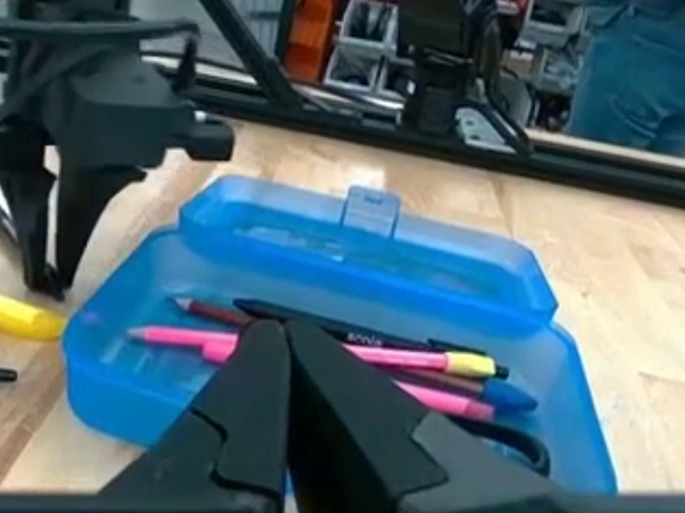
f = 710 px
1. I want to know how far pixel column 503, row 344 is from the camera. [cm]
Depth: 39.6 cm.
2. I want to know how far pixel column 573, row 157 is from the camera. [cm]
Depth: 73.4 cm.
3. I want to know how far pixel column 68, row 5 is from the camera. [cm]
Depth: 29.6 cm.
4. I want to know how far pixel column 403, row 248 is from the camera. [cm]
Depth: 50.3 cm.
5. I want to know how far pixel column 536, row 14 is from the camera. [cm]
Depth: 215.6 cm.
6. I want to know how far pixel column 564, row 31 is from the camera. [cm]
Depth: 213.2 cm.
